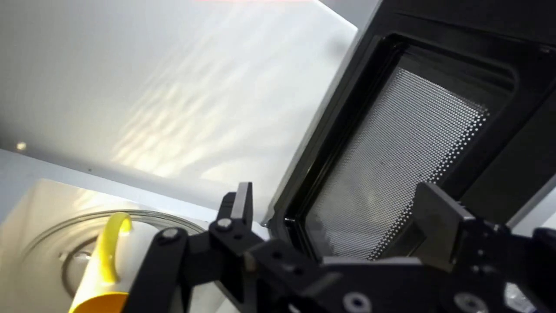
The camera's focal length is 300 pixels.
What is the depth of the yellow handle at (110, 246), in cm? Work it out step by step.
Real span ≈ 6.8 cm
Endpoints: (102, 279), (120, 212)
Span in the image = sqrt((120 - 102)^2 + (279 - 212)^2) = 69 px
Distance = focal length * real span / span in the image = 300 * 6.8 / 69 = 29.6 cm
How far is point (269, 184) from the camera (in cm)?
43.7
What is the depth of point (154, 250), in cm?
9.8
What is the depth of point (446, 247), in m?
0.130
